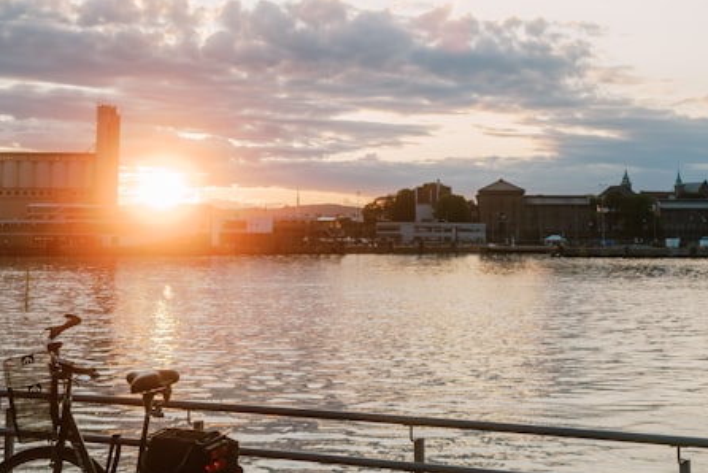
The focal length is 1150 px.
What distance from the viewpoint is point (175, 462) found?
8153 mm

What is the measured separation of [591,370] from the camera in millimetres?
47146

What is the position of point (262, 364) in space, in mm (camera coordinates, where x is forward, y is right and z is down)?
(50491, -3907, 5486)

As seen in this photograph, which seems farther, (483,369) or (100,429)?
(483,369)

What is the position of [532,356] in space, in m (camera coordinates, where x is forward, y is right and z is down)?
(53.58, 8.29, 5.53)

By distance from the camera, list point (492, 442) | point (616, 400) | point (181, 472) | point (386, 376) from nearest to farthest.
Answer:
point (181, 472), point (492, 442), point (616, 400), point (386, 376)

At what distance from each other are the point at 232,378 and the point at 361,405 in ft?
33.8

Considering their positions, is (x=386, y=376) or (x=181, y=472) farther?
(x=386, y=376)

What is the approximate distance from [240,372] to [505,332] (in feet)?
78.4

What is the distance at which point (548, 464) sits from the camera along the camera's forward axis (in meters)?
26.0

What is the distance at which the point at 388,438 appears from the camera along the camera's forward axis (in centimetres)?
2919

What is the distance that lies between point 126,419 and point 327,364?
15.8 meters

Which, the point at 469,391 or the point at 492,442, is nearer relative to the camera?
the point at 492,442

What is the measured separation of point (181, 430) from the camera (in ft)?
26.8

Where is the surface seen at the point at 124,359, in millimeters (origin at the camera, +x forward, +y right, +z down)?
(54733, -10645, 5690)

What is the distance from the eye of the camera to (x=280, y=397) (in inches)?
1530

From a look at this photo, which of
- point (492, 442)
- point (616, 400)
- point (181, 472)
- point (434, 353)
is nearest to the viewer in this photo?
point (181, 472)

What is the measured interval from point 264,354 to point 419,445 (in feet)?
155

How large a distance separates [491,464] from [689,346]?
35.3 meters

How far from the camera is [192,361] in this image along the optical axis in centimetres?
5299

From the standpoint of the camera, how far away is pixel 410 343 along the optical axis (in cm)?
5991

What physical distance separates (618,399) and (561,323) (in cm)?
3684

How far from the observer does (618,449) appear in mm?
27720
